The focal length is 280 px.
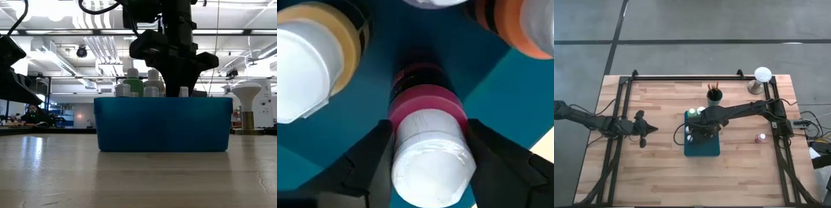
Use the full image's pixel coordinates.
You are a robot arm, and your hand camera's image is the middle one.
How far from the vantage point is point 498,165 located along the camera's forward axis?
7.5cm

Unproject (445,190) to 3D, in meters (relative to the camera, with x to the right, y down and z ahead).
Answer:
(0.010, 0.028, 0.092)

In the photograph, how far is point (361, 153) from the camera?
0.077 m

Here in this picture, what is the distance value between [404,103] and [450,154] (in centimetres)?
2.9

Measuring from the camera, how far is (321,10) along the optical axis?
9.0 cm

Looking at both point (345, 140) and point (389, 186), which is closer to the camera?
point (389, 186)

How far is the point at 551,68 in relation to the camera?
0.138 meters

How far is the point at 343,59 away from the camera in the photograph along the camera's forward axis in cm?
9.0

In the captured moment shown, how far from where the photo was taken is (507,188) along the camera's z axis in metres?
0.071

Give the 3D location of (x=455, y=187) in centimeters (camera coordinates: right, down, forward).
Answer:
(1.3, 2.7, 9.2)

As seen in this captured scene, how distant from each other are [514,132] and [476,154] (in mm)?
55

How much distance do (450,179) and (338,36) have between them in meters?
0.058

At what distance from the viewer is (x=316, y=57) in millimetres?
71

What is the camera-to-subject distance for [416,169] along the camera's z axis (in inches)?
3.51

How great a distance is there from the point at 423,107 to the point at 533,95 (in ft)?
0.215

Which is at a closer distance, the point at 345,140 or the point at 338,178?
the point at 338,178

